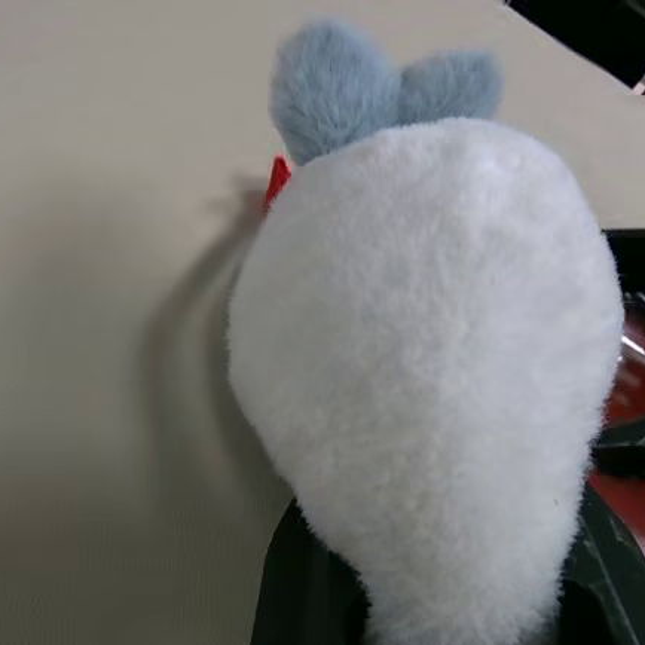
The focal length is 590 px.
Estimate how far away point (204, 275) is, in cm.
16.6
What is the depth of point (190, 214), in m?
0.18
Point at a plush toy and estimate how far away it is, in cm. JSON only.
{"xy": [428, 387], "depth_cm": 5.7}
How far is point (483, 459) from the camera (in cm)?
5.7
